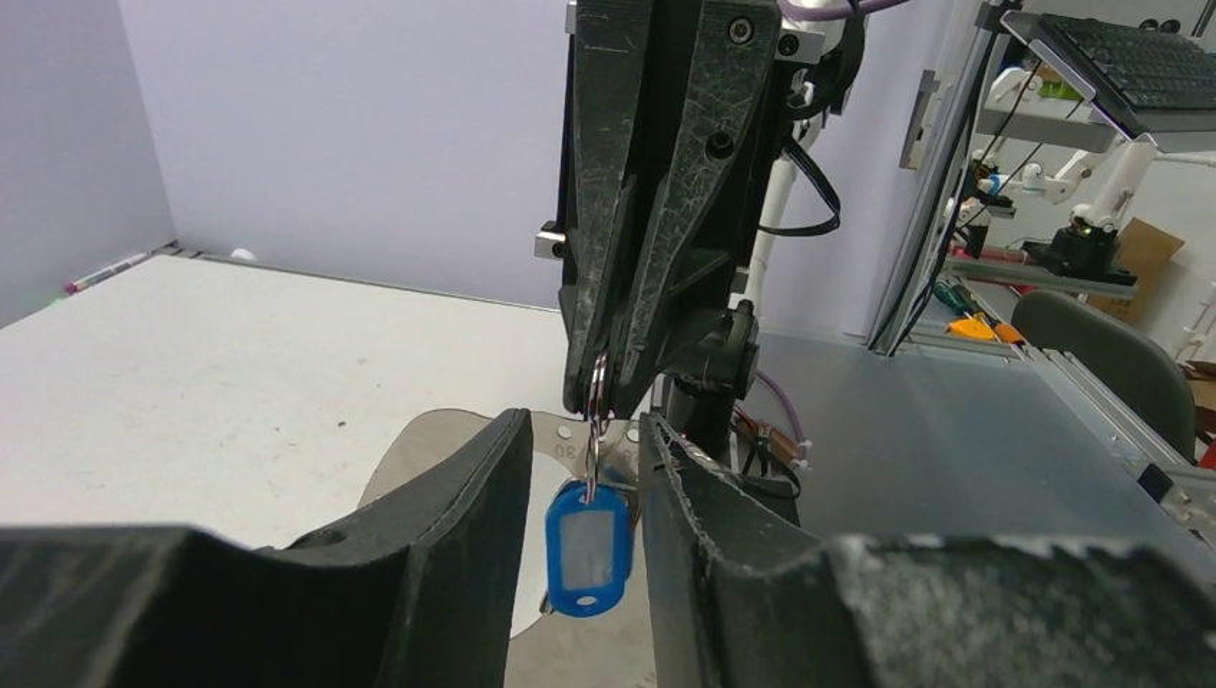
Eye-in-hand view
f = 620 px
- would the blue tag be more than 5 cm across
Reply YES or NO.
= NO
